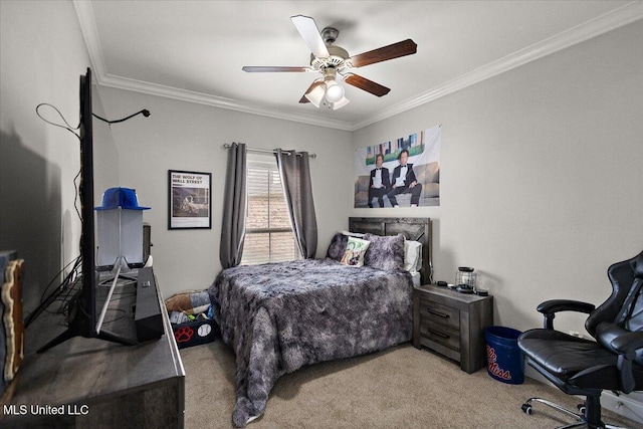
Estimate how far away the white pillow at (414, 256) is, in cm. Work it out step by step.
Edge pixels: (413, 240), (412, 273)
Physical span ≈ 36.5 cm
Span in pixels = √((413 - 412)² + (273 - 240)²) = 33 px
Focal length ≈ 300 px
Distance from the camera = focal length · physical span / span in pixels = 300 · 36.5 / 33 = 331.8 cm
